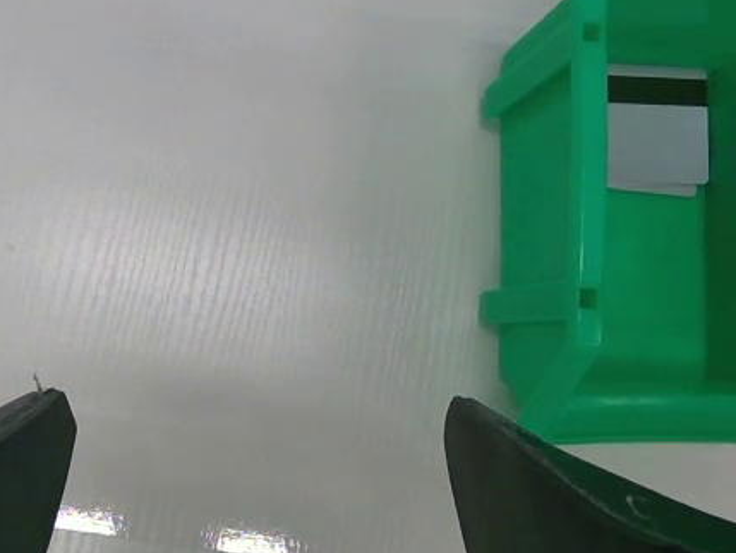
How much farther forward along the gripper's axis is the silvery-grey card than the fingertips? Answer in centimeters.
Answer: 18.0 centimetres
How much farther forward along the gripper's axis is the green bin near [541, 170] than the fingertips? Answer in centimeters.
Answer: 12.7 centimetres
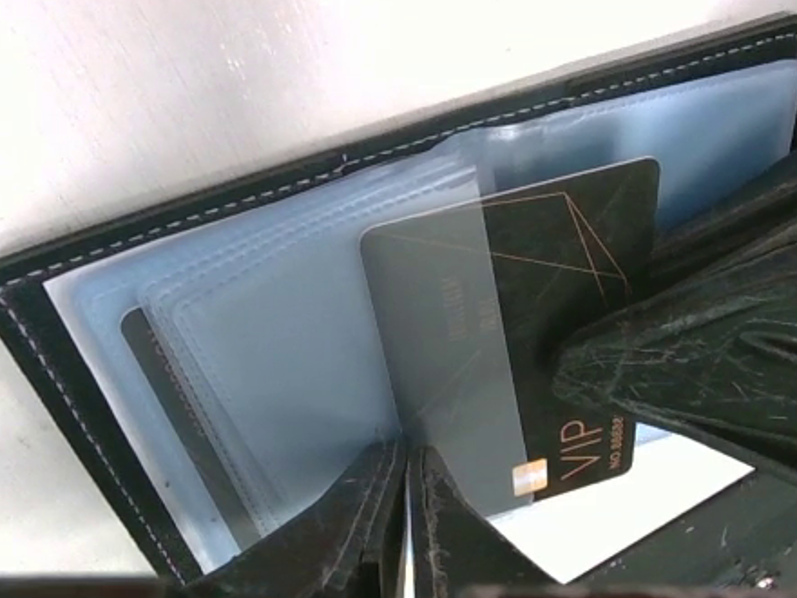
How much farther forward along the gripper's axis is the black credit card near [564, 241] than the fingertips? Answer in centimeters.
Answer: 2.2 centimetres
